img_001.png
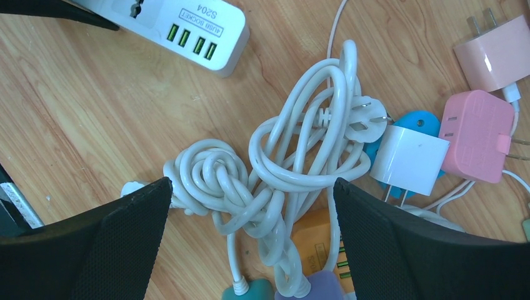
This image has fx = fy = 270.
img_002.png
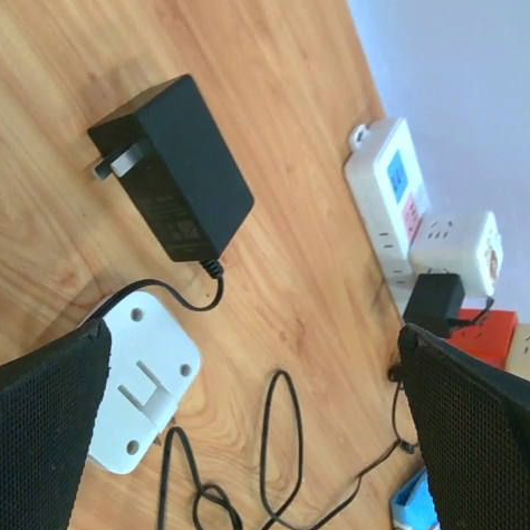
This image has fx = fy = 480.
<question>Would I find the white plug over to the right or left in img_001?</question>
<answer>right</answer>
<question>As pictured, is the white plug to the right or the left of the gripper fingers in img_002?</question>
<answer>left</answer>
